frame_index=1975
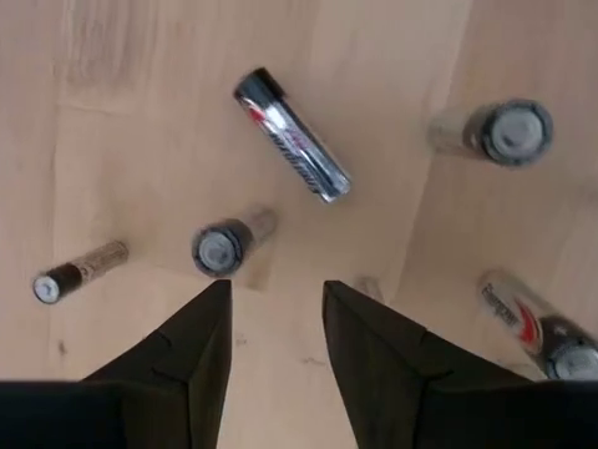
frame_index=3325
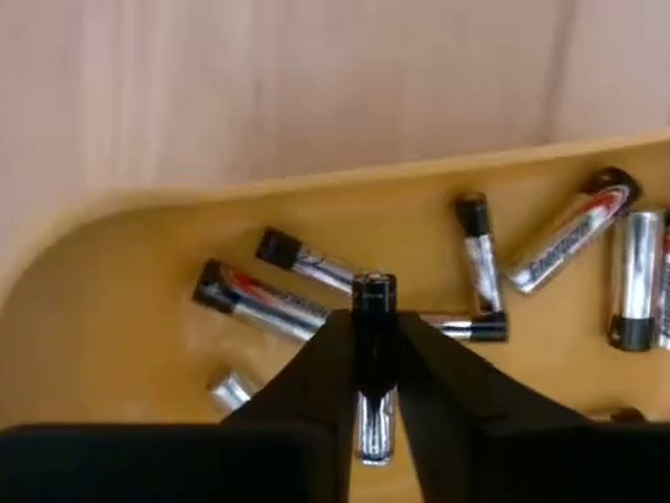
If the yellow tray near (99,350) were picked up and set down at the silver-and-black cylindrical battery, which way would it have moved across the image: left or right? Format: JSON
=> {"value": "right"}
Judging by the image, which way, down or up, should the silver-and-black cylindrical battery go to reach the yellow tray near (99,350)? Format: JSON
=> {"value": "down"}
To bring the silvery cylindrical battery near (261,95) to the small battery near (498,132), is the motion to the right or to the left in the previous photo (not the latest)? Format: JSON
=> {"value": "right"}
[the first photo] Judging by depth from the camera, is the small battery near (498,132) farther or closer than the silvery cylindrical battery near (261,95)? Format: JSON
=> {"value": "closer"}
